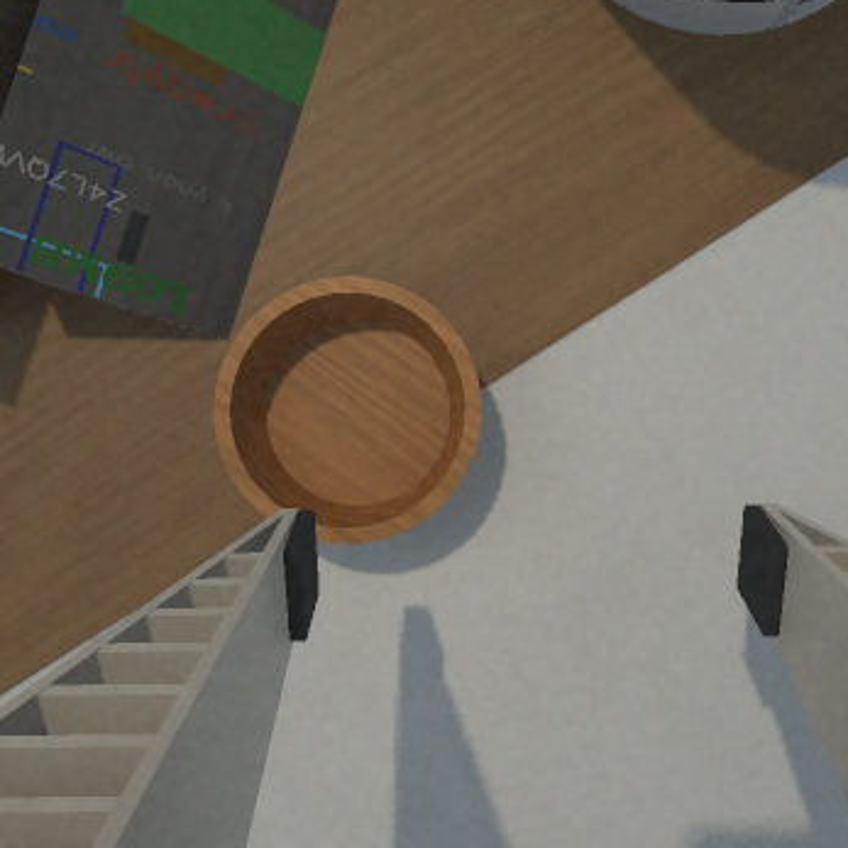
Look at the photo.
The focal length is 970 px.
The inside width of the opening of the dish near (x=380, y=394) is 44 millimeters.
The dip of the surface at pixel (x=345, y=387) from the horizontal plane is 0 degrees.
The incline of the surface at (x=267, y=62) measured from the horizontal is 39 degrees.
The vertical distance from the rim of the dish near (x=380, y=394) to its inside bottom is 16 millimeters.
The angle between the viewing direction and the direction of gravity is 4 degrees.
